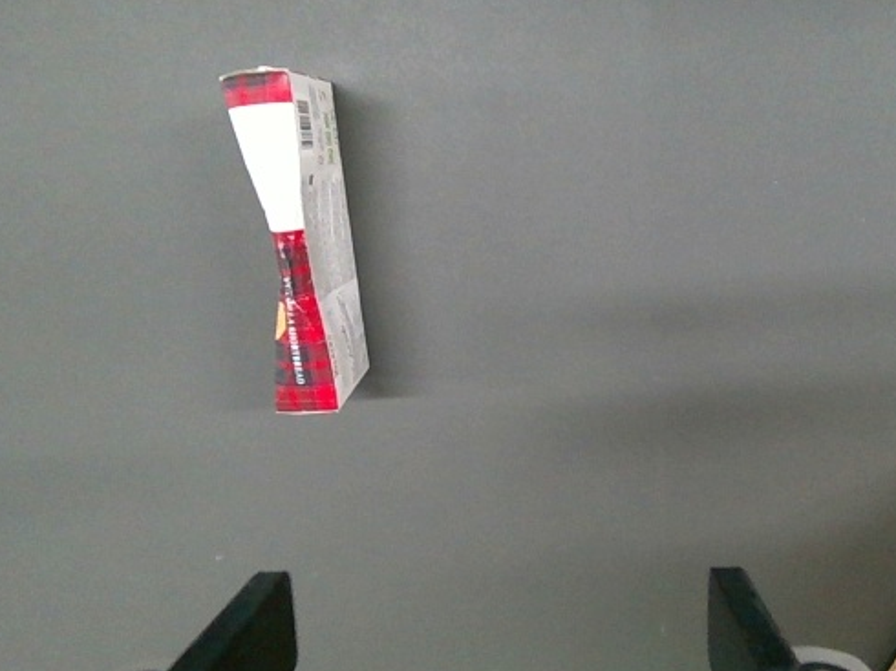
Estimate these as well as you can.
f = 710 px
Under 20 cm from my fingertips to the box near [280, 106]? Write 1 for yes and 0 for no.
0
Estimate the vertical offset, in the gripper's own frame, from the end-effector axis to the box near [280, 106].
14.9 cm up
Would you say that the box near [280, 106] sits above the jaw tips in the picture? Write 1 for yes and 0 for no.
1
